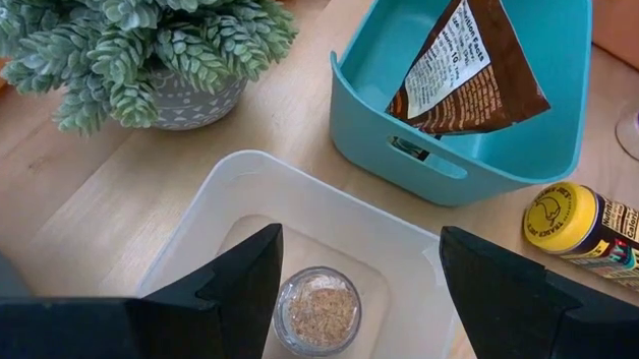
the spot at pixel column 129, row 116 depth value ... 14.3 cm
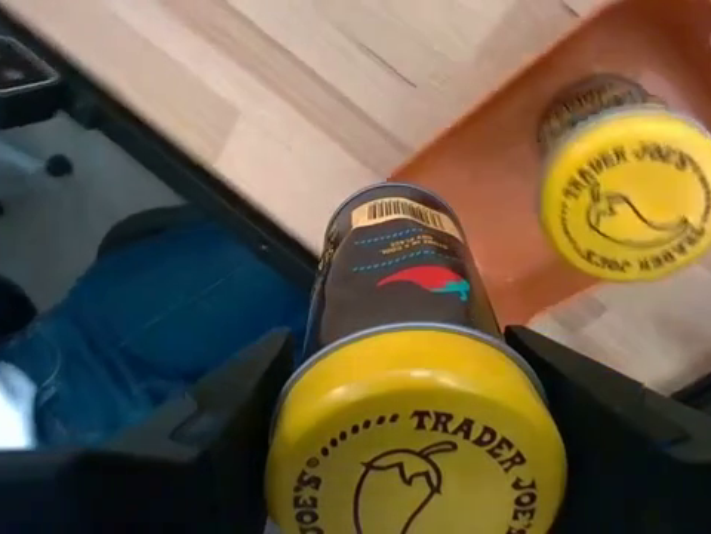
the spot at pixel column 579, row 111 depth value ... 17.6 cm
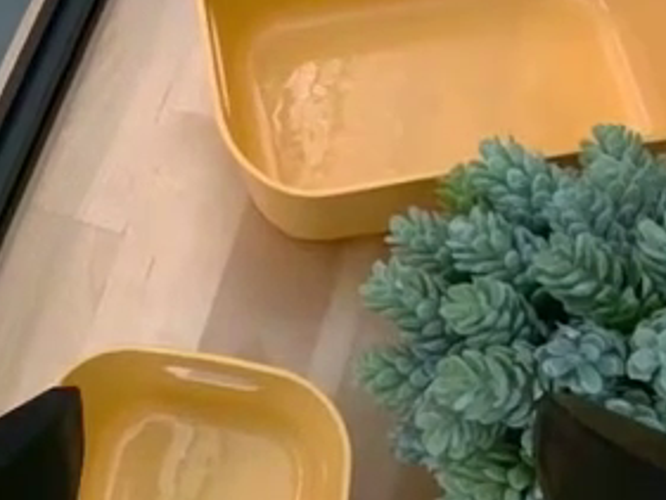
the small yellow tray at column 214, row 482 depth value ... 29.2 cm
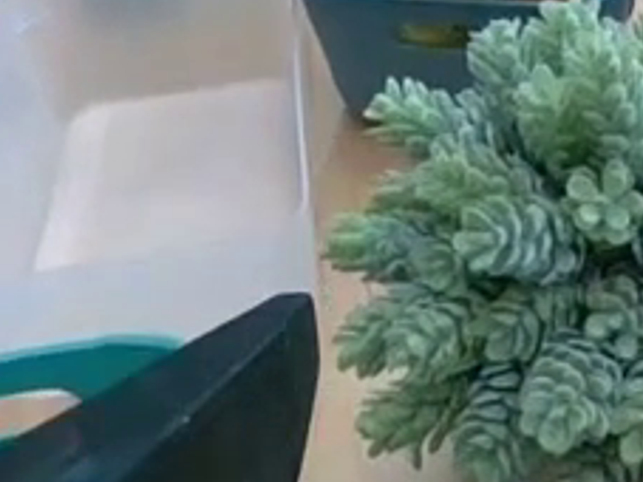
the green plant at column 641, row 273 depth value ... 18.8 cm
